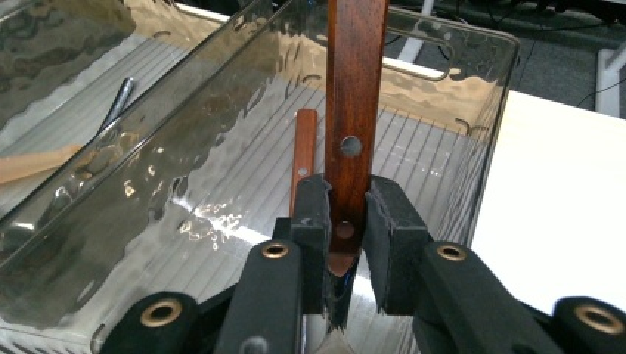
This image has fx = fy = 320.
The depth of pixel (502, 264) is 19.1 centimeters.
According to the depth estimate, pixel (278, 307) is 5.2 centimeters from the camera.
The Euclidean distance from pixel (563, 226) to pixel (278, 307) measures 22.4 centimeters.
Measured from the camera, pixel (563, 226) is 20.3 centimeters away.
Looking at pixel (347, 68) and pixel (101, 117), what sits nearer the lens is pixel (347, 68).
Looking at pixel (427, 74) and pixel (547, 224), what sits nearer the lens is pixel (547, 224).
